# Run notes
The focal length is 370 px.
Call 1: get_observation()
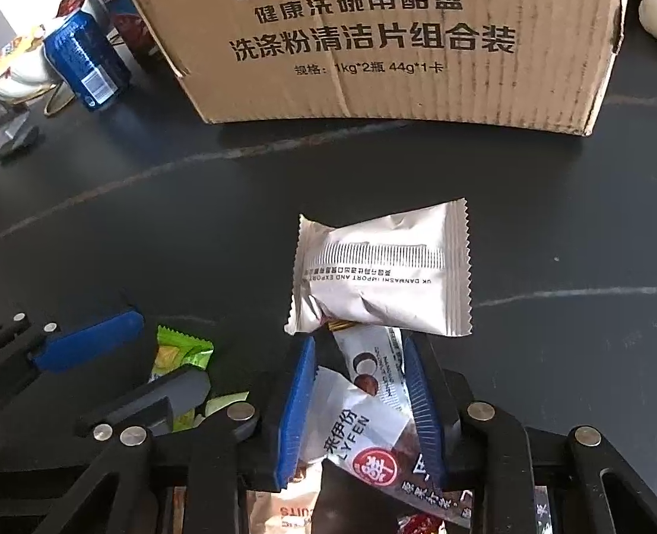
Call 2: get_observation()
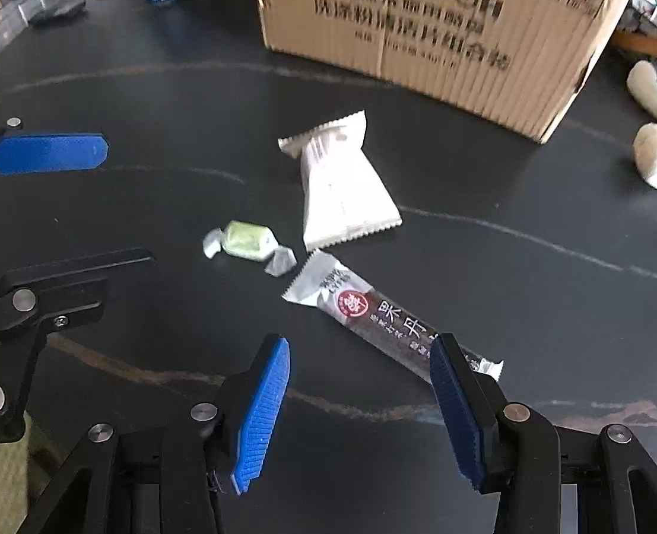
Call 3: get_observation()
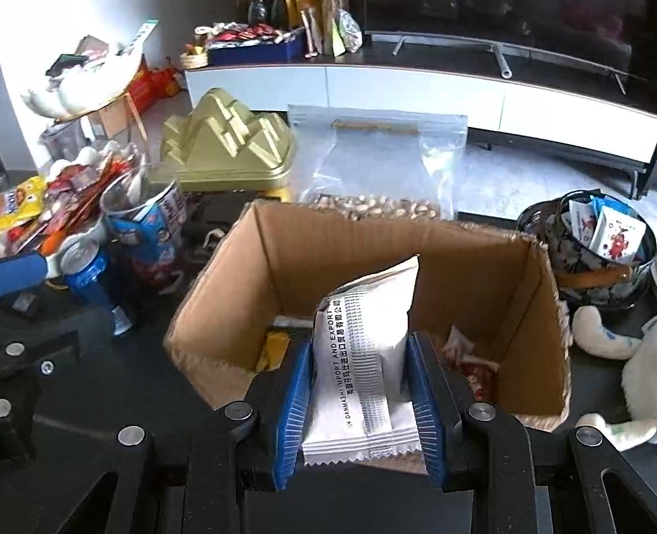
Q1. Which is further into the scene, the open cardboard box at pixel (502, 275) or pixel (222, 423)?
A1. the open cardboard box at pixel (502, 275)

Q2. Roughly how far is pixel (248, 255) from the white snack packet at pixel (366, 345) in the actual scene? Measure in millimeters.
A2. roughly 210 mm

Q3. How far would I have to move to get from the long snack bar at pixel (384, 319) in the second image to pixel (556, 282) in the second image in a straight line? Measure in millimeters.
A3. roughly 108 mm

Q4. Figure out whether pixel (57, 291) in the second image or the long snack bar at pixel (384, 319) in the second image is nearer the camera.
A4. pixel (57, 291) in the second image

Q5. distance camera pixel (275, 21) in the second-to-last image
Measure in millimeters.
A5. roughly 229 mm

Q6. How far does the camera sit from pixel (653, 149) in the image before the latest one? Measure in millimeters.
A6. roughly 180 mm

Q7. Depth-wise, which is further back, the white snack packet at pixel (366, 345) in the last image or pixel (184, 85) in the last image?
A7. pixel (184, 85) in the last image

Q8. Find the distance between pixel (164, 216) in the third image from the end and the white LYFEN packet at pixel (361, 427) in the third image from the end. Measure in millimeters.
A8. roughly 166 mm

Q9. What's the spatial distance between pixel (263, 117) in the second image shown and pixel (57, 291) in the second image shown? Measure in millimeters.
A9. roughly 187 mm

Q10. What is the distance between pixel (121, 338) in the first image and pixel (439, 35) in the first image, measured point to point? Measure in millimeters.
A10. roughly 193 mm

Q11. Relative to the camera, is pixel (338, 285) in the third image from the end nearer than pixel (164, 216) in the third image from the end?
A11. yes

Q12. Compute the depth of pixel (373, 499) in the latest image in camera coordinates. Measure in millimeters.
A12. roughly 260 mm

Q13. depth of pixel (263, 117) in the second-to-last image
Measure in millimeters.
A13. roughly 232 mm

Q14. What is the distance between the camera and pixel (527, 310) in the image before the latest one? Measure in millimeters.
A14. roughly 175 mm

